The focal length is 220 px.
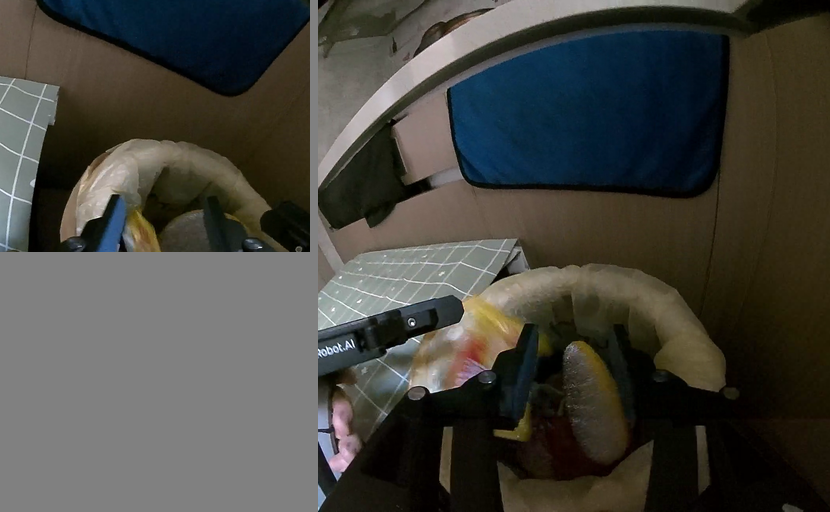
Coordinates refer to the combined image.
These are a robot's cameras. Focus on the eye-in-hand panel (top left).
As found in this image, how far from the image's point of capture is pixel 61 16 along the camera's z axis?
229 mm

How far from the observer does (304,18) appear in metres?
0.287

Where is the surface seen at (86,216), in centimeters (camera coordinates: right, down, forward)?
(-4.8, 6.3, 14.2)

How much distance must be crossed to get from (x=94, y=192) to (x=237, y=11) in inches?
11.36

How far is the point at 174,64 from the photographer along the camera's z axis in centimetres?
31.5

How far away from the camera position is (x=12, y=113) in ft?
0.728

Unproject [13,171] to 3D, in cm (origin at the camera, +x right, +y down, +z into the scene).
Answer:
(-13.8, 4.1, 18.1)

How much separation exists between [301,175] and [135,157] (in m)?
0.288

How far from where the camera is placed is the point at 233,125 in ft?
1.397

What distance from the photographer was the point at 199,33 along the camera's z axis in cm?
28.5

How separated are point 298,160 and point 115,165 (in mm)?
309

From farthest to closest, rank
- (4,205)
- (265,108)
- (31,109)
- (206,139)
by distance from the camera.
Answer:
(206,139), (265,108), (31,109), (4,205)

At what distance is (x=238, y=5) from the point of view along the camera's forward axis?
26.3 centimetres

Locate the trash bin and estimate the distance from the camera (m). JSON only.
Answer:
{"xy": [238, 176], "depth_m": 0.267}

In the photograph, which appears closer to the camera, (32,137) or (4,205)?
(4,205)

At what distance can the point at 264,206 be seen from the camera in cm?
23.8

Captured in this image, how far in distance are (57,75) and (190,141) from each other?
0.275m

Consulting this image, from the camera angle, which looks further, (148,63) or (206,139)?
(206,139)
